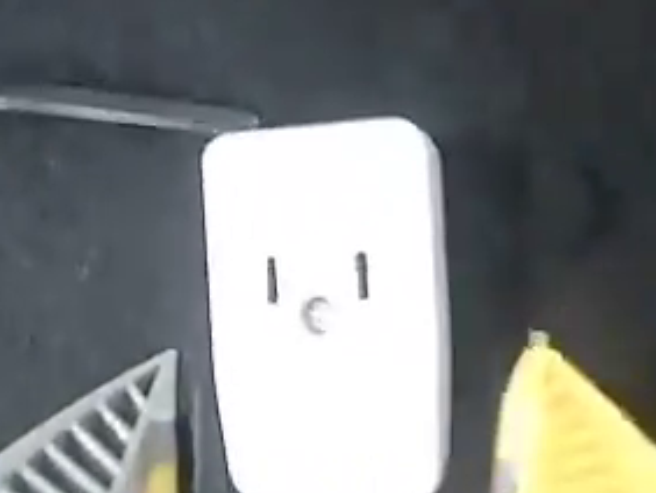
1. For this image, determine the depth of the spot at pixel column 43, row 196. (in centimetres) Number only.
15.7
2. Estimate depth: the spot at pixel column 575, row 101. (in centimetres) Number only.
14.3
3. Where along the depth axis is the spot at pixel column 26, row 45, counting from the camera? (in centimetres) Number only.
15.4
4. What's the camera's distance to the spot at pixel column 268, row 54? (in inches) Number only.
5.9
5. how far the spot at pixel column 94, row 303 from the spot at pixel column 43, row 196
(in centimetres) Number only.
1.8
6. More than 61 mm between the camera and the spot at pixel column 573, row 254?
Yes.
